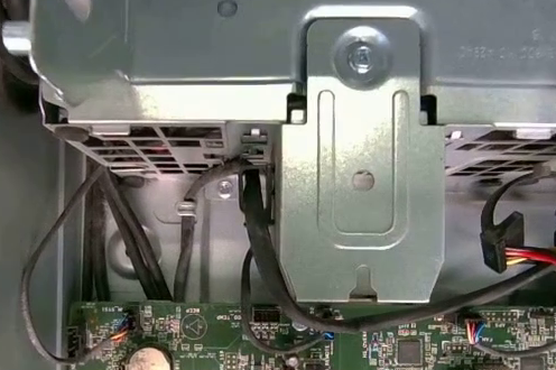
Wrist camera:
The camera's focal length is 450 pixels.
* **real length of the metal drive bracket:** 8 centimetres
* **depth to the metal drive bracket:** 13 centimetres
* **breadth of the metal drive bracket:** 5 centimetres
